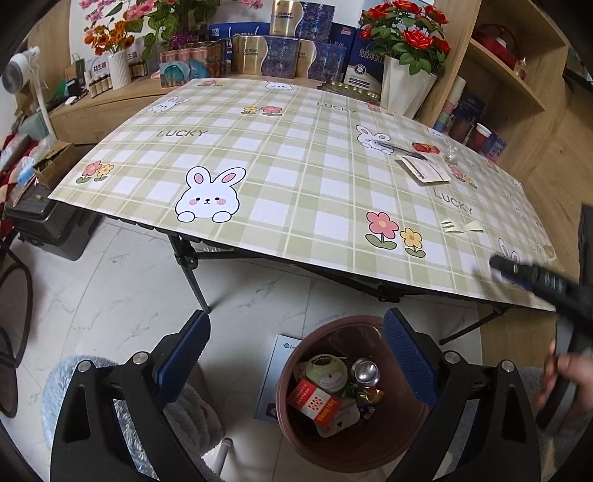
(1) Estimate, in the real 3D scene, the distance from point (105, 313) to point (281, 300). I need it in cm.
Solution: I get 62.3 centimeters.
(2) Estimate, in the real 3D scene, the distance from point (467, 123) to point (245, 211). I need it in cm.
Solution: I get 85.7 centimeters.
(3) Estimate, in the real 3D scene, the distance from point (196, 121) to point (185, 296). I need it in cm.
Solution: I get 52.5 centimeters.
